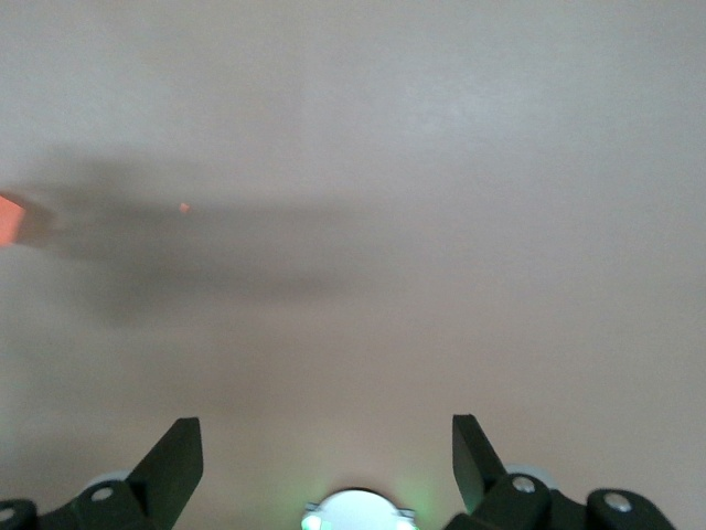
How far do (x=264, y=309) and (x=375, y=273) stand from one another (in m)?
0.182

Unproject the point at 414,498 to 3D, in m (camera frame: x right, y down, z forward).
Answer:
(0.102, 0.403, 0.737)

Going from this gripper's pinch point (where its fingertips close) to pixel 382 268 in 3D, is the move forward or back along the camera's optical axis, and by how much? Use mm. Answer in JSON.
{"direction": "forward", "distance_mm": 465}

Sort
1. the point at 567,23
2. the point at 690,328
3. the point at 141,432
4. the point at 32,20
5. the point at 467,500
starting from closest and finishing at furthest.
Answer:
the point at 467,500, the point at 567,23, the point at 32,20, the point at 690,328, the point at 141,432

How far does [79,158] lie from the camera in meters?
0.615

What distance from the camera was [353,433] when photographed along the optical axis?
27.93 inches

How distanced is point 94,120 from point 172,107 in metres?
0.119

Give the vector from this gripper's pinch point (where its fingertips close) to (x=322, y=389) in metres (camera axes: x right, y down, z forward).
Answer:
(-0.043, 0.138, 0.527)

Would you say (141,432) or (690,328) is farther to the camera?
(141,432)

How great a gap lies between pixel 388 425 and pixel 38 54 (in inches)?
29.41

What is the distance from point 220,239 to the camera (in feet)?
2.079

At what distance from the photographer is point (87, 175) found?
2.037 feet

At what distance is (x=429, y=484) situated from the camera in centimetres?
72.6

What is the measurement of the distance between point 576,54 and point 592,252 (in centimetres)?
26.2

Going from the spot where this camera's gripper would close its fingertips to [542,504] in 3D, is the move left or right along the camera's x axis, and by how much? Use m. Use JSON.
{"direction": "right", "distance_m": 0.054}

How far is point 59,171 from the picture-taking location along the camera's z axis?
0.623 m

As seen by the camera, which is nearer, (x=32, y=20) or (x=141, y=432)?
(x=32, y=20)

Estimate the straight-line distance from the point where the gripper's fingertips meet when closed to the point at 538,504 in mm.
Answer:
85

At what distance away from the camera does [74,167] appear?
61.9cm

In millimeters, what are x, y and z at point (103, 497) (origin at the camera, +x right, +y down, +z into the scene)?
(-61, 55, 101)

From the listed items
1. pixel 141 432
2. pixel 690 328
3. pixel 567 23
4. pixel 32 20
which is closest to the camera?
pixel 567 23

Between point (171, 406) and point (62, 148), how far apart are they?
0.438m

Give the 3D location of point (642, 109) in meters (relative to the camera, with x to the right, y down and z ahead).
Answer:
(0.370, -0.203, 0.546)

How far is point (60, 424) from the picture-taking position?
74.8 cm

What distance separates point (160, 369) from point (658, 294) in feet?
2.543

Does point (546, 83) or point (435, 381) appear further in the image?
point (435, 381)

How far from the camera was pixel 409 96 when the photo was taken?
562 millimetres
